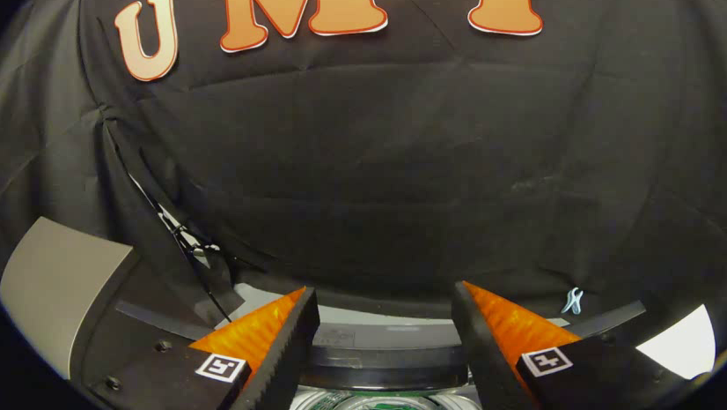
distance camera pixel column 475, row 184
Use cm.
65.6 centimetres

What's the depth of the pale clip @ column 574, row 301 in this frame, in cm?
86.2 centimetres

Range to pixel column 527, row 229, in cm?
72.6 centimetres

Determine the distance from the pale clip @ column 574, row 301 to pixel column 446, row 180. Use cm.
84.5 centimetres

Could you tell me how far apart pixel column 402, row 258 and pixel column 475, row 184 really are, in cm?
37.1 centimetres

